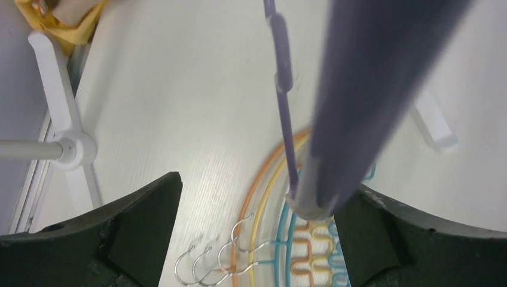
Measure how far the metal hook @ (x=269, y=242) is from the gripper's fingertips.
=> 266 millimetres
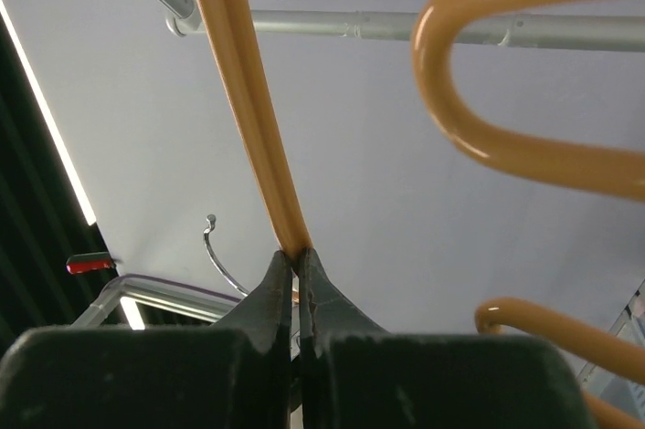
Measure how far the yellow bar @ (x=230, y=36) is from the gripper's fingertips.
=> 82 millimetres
